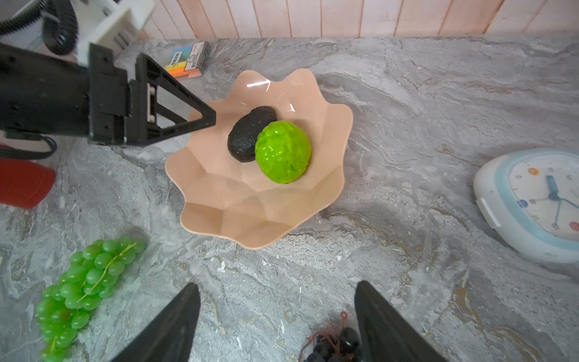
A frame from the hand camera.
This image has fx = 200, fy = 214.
jaw alignment to the bright green bumpy ball ... right 1 cm; up 1 cm
the small white clock L-R distance from jaws ... right 24 cm
sideways offset of the fruit bowl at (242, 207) from fingertips ... left 4 cm
